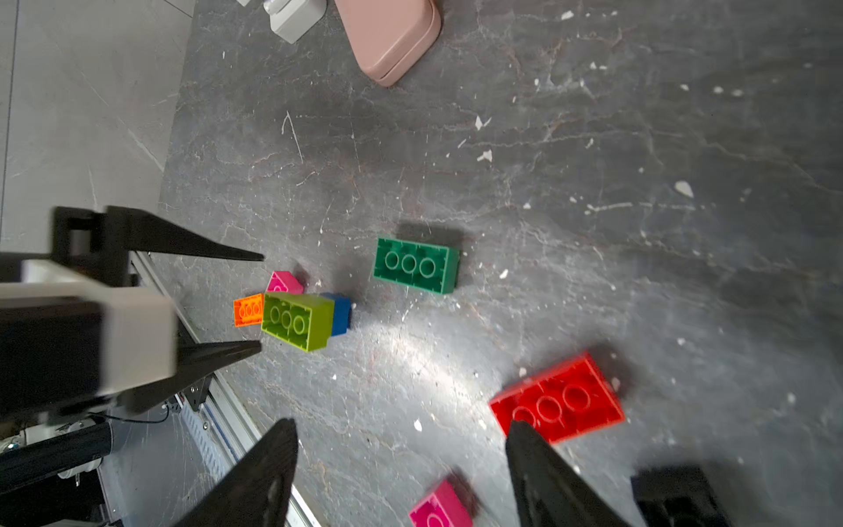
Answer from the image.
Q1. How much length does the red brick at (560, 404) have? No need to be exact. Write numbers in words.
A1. seven centimetres

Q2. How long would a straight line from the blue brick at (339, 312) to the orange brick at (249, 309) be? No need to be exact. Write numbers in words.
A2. seventeen centimetres

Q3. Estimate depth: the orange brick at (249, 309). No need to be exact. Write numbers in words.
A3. thirty-seven centimetres

